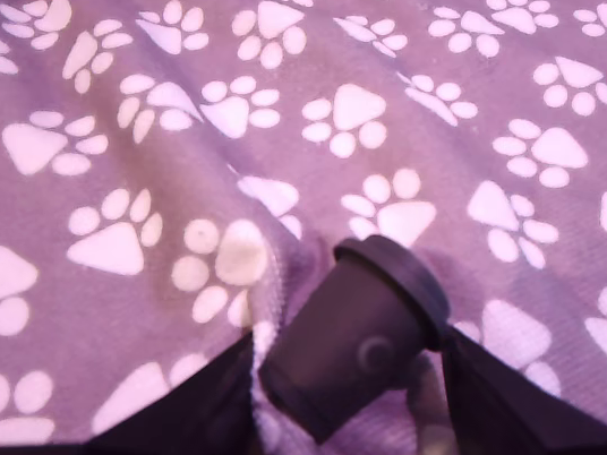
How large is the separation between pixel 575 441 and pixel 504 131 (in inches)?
5.40

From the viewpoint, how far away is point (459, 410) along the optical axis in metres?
0.110

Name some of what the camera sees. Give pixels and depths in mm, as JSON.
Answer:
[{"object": "paw-print cloth", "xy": [416, 125], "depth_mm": 171}]

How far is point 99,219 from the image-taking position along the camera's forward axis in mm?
161

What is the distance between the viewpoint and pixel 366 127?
17.5 centimetres

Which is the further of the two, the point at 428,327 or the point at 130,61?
the point at 130,61

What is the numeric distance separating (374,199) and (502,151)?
0.056 meters

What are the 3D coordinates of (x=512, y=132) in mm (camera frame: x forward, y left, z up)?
(189, -78, 35)

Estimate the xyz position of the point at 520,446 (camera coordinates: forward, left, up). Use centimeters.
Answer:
(8.2, -3.5, -3.5)

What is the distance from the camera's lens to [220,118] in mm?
185

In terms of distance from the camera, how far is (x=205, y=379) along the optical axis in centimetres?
10.5

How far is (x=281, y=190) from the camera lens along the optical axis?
168 millimetres

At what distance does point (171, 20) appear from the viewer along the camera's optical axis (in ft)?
0.693

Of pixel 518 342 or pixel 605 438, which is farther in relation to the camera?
pixel 518 342

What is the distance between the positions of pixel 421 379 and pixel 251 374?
0.045 m

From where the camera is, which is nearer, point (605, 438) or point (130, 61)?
point (605, 438)

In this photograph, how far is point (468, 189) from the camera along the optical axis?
160mm
